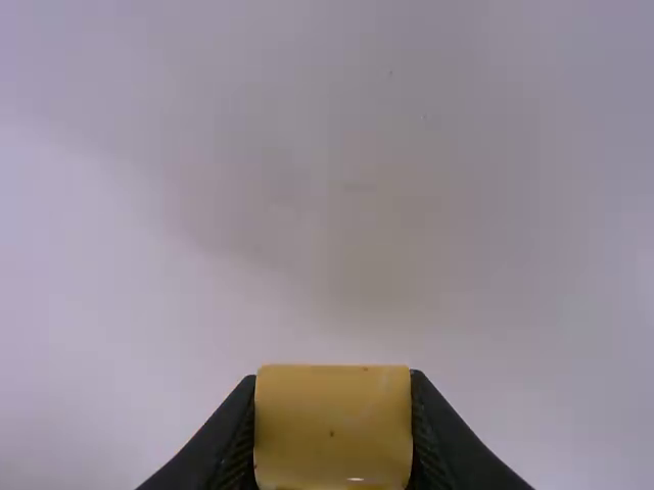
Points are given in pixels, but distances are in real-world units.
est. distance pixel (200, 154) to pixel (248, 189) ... 20 mm
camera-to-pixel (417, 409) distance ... 75 mm
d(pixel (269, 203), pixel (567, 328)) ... 113 mm
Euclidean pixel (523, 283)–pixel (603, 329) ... 33 mm
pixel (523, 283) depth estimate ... 135 mm
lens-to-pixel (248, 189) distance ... 139 mm
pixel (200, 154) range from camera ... 137 mm
